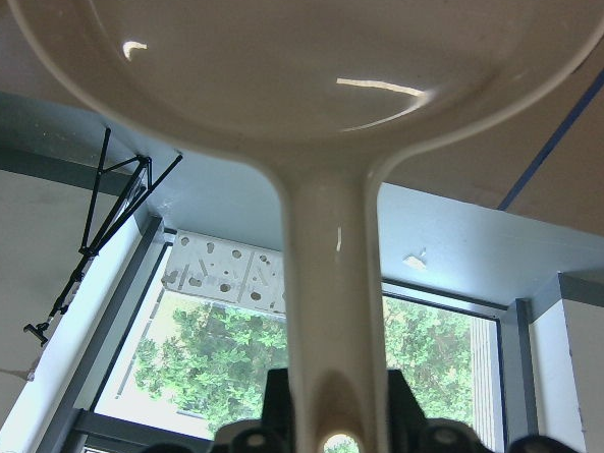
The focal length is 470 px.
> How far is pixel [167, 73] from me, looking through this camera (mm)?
205 mm.
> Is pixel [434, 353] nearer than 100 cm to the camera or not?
No.
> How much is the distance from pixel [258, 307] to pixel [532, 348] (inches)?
45.6 in.
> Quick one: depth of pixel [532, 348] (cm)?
197.2 cm.
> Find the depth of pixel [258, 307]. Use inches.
78.6 in.
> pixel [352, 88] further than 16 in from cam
No.
